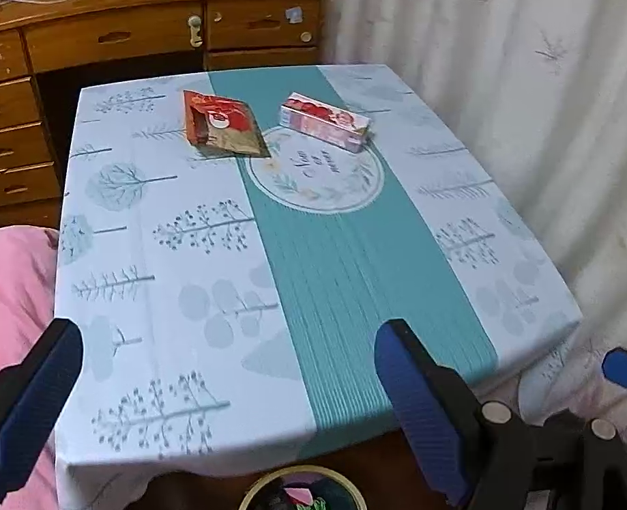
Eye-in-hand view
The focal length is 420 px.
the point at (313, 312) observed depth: 17.5 inches
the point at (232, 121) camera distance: 23.2 inches
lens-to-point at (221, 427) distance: 13.9 inches
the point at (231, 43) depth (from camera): 40.1 inches
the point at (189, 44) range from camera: 38.4 inches
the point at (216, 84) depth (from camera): 27.7 inches
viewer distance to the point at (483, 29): 24.3 inches
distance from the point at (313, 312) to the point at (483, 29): 22.1 inches
